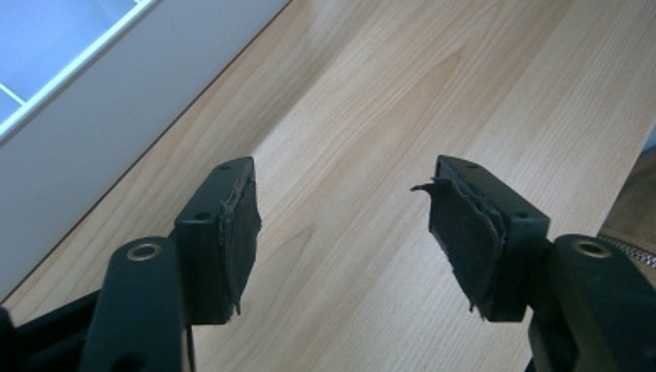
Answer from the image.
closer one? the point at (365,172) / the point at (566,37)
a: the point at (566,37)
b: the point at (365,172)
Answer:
b
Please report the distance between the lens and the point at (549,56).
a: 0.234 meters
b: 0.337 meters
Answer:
a
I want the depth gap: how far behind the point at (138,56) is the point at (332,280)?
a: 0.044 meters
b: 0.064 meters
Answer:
a
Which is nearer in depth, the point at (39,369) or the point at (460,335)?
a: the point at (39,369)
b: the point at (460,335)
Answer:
a
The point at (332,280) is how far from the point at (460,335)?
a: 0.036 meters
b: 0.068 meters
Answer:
b
